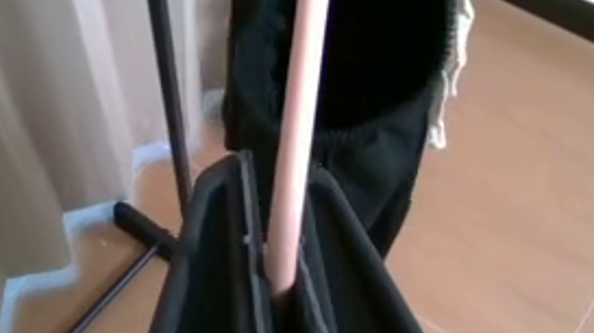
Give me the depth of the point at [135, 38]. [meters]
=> Roughly 1.163 meters from the viewpoint.
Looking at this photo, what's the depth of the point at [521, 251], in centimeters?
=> 134.0 centimeters from the camera.
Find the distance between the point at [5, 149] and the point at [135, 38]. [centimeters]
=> Approximately 29.9 centimeters.
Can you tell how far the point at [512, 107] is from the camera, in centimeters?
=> 155.1 centimeters or so.
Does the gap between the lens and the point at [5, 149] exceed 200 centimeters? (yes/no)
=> no
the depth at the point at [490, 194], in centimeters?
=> I'd estimate 141.5 centimeters.
